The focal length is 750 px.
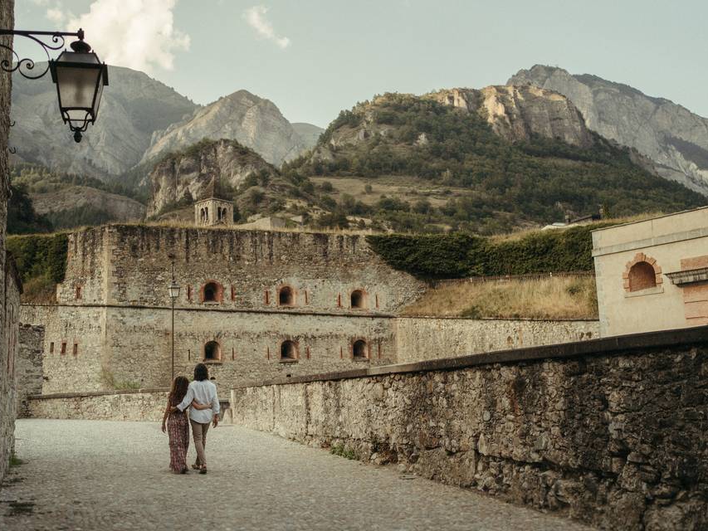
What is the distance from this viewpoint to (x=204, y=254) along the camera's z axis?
114 ft

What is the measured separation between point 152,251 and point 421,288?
13.4m

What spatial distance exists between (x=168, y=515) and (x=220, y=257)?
2923 centimetres

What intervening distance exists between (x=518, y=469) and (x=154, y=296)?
2850 centimetres

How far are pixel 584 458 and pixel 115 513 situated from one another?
3.95 metres

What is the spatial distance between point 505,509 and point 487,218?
69764 millimetres

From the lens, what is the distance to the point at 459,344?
33.0 metres

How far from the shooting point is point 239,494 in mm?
7639

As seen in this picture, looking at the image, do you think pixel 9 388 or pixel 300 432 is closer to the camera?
pixel 9 388

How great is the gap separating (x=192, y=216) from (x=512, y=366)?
70.5 m

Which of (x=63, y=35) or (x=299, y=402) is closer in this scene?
(x=63, y=35)

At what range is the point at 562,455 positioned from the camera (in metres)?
6.39

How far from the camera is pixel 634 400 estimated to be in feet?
18.8

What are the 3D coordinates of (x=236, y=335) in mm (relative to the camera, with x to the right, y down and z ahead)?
(-5451, 3266, 34807)

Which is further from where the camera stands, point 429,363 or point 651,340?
point 429,363

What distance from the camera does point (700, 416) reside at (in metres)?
5.16

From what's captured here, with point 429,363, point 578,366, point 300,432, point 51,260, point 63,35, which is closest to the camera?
point 63,35

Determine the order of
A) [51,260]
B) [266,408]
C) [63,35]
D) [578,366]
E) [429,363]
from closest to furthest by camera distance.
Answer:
[63,35], [578,366], [429,363], [266,408], [51,260]

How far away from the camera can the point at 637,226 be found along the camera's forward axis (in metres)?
24.7

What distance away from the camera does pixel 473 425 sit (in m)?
7.76

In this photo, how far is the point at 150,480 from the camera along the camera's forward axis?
854cm

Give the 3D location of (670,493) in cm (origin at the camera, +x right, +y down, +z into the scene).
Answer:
(222, 160, 530)

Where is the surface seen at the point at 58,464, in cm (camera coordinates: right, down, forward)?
(-397, 267, 999)
